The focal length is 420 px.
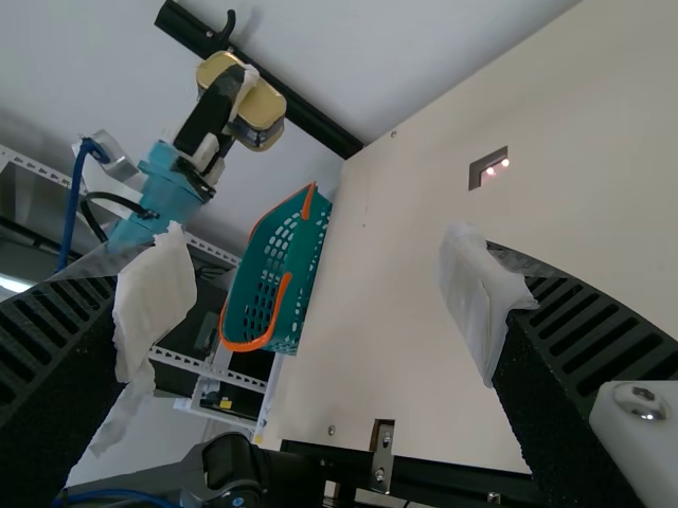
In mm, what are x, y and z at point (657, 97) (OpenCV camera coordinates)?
(323, -159, 419)

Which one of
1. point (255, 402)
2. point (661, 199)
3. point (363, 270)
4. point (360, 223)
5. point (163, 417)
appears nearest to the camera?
point (661, 199)

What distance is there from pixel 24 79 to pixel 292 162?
0.69 meters

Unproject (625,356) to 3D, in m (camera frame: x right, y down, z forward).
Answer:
(0.050, 0.018, 0.072)

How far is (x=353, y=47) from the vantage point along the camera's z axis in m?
0.76

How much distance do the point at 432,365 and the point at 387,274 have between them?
18.5cm

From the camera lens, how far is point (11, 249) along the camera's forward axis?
4.365 ft

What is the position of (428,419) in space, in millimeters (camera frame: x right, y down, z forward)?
(102, 190, 475)

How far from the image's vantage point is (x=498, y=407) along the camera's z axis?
413 mm

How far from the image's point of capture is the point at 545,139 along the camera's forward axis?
514 mm

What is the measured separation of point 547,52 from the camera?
575 mm

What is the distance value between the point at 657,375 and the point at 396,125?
2.913ft

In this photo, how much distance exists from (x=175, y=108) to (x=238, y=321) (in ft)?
1.76

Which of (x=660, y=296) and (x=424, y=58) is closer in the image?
(x=660, y=296)

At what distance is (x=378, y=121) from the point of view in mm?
903

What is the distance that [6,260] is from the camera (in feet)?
4.32

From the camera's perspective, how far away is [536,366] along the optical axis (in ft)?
0.26

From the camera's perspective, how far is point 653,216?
0.37 meters

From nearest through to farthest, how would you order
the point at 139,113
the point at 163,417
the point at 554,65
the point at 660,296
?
the point at 660,296 → the point at 554,65 → the point at 139,113 → the point at 163,417

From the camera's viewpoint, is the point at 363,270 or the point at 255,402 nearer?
the point at 363,270

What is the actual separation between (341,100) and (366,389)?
23.33 inches

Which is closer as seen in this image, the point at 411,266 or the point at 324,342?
the point at 411,266

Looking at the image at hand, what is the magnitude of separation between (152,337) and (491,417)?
15.70 inches
